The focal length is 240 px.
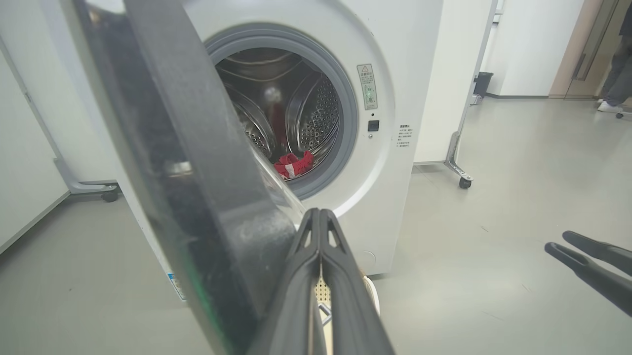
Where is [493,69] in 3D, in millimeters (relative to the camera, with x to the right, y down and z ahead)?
(1976, -1165, 2578)

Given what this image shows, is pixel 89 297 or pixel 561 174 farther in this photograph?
pixel 561 174

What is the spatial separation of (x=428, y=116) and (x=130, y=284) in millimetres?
1258

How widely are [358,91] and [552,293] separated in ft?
2.560

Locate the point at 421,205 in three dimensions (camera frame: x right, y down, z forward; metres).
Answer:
(0.444, 0.129, 0.996)

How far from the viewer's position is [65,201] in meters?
1.030

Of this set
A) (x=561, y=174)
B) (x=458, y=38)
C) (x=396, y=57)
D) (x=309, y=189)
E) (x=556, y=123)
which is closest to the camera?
(x=396, y=57)

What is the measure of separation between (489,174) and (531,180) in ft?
0.645

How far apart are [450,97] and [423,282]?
795mm

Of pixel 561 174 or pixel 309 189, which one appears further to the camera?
pixel 561 174

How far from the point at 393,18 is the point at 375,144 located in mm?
216

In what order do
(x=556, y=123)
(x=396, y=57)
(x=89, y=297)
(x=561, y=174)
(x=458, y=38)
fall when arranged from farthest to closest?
(x=556, y=123), (x=561, y=174), (x=458, y=38), (x=89, y=297), (x=396, y=57)

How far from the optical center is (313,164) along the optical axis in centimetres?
55.3

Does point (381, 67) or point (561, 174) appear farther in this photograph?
point (561, 174)

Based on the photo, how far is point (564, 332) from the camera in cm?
53.8

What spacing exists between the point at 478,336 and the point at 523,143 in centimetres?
157.3

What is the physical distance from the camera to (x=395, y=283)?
676 mm

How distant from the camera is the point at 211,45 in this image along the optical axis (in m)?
0.355

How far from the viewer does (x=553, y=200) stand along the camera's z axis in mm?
1020

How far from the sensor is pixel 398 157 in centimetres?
48.4

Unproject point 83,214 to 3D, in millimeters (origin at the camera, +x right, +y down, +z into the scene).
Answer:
(-933, 158, 950)

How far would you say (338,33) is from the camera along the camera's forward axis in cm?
37.3

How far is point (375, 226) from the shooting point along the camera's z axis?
0.568 metres
